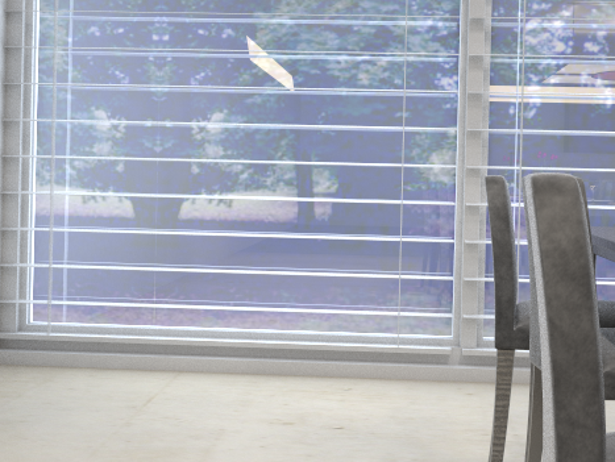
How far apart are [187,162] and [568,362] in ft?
11.7

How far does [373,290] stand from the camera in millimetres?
4503

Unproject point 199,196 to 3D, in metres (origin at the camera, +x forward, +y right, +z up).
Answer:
(4.44, -0.41, 0.13)

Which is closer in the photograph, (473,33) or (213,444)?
(213,444)

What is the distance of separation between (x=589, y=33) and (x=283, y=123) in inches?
47.8

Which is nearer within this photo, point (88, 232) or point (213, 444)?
point (213, 444)

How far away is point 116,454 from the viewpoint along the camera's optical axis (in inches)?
122

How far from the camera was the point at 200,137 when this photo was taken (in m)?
4.53

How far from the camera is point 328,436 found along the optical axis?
337 cm

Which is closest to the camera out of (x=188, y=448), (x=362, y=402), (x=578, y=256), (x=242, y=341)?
(x=578, y=256)

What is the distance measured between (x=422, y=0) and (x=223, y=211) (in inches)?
44.0

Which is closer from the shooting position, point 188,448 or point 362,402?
point 188,448

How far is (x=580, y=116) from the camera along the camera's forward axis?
4.41 metres

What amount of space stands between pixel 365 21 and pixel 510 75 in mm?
592

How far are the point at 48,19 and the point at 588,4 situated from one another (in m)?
2.09

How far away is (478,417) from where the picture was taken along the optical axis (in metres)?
3.68

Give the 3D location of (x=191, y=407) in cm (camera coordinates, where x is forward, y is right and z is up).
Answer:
(374, -37, -56)

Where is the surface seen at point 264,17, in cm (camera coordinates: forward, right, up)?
(449, -17, 83)

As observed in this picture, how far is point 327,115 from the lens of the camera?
448 centimetres

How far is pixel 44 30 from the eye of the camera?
15.0ft

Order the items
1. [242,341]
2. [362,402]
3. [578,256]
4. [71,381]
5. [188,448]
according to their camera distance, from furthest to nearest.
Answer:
[242,341] > [71,381] > [362,402] > [188,448] > [578,256]

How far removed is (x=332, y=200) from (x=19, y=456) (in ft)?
5.65

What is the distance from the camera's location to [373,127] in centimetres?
437
